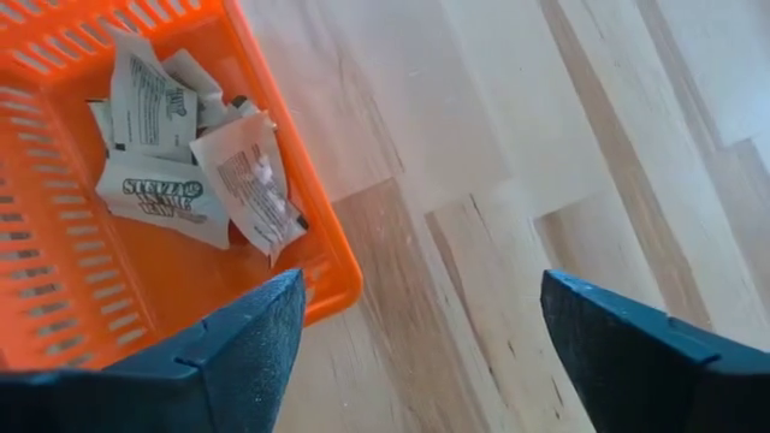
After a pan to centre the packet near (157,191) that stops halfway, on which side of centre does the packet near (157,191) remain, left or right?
left
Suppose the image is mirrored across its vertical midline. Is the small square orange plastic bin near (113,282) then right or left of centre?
right
